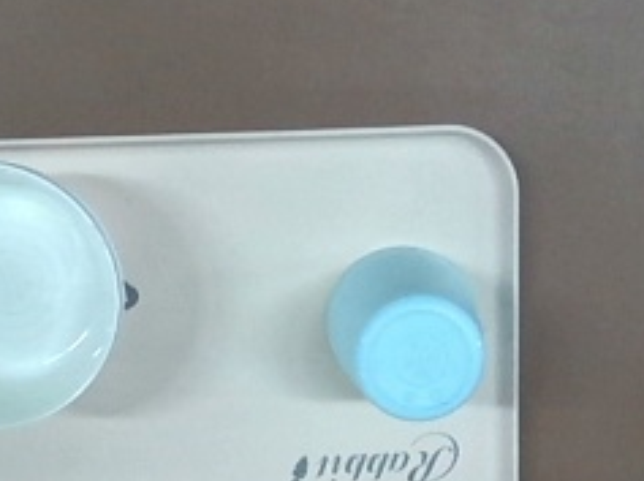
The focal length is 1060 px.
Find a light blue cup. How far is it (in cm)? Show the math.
Position in the image: (403, 313)
Opposite edges: (335, 351), (478, 318)
Size in pixels = sqrt((478 - 335)^2 + (351 - 318)^2) = 147 px
True size: about 6.7 cm
Distance = focal length * true size / size in pixels = 1060 * 6.7 / 147 = 48.3 cm
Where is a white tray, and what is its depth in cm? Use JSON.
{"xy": [221, 444], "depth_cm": 53.6}
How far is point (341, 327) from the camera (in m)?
0.487
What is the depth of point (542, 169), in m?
0.519
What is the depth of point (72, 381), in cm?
47.9
